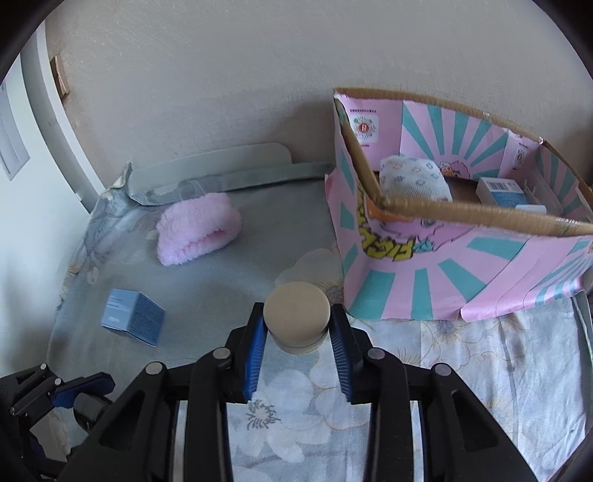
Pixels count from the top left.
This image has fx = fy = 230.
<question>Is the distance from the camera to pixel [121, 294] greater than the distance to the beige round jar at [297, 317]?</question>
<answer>yep</answer>
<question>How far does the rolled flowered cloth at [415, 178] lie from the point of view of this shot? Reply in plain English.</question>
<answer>From where the picture was taken, the rolled flowered cloth at [415, 178] is about 159 mm away.</answer>
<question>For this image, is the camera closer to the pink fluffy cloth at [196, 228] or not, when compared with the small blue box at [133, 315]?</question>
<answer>nope</answer>
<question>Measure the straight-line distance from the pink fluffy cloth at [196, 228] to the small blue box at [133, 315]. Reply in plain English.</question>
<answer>The distance of the pink fluffy cloth at [196, 228] from the small blue box at [133, 315] is about 91 mm.</answer>
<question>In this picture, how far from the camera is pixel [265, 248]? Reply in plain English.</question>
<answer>Pixel [265, 248] sits 192 mm from the camera.</answer>
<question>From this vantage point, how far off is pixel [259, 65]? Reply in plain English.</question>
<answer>Pixel [259, 65] appears at a camera distance of 158 mm.</answer>
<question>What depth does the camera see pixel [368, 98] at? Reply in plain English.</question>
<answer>Looking through the camera, pixel [368, 98] is about 164 mm away.</answer>
